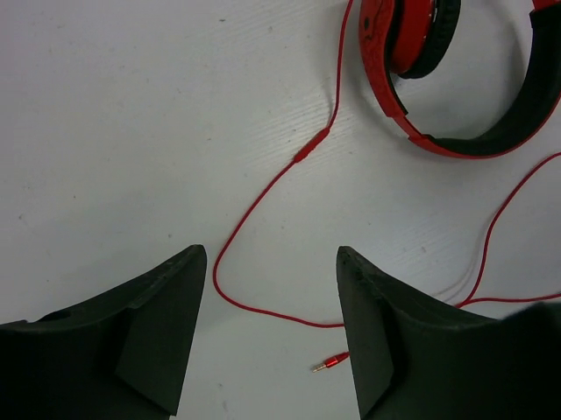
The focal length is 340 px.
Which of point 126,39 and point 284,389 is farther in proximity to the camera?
point 284,389

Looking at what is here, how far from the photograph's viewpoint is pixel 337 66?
0.308 meters

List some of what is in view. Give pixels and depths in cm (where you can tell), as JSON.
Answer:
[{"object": "cord", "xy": [263, 192]}, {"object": "headband", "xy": [464, 144], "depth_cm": 29.7}]

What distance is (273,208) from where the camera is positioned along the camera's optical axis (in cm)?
31.5

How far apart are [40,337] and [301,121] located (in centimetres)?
28.3

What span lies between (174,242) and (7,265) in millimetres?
141

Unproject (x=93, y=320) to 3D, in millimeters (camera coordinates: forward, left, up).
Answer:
(71, 39, -22)

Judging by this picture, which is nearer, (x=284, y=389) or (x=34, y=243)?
(x=34, y=243)

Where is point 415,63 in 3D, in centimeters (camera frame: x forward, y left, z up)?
(26.0, -10.2, 11.6)

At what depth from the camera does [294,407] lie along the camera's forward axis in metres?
0.339

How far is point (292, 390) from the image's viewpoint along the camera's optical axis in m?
0.337

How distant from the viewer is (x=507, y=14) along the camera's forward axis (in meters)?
0.324

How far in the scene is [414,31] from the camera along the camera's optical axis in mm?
245

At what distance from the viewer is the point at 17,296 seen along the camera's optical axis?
0.963ft

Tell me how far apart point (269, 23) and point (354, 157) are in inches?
5.51

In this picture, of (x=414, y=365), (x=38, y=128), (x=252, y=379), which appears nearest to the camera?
(x=414, y=365)

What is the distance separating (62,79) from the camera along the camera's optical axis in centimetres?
28.0

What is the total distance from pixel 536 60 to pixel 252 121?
26.7 cm
